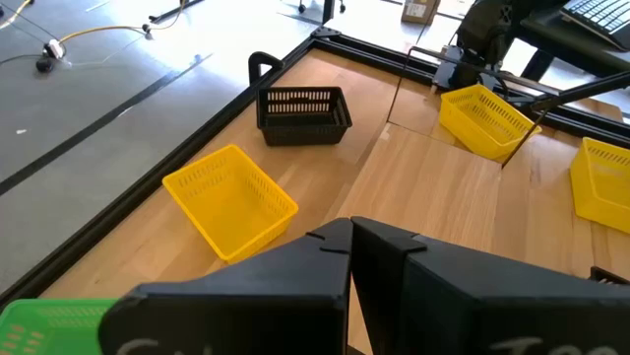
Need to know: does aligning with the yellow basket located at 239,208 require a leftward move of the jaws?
Yes.

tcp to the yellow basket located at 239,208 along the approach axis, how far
~0.323 m.

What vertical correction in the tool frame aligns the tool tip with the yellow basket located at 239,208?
0.141 m down.

